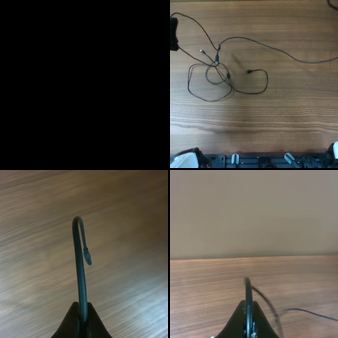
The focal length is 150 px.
what depth is the spot at pixel (200, 282) at

49.0 centimeters

depth of the spot at pixel (320, 321)

48.0 centimeters

Is the spot at pixel (257, 293) less than 80 centimeters out from the lens? Answer yes or no.

Yes

quick check: the spot at pixel (199, 257) or the spot at pixel (188, 230) closer to cam?

The spot at pixel (188, 230)

How far back from the lens is the spot at pixel (280, 217)?

52.2 centimeters

How far off is the spot at pixel (230, 264) from whoever took this picture?

56.6 centimeters

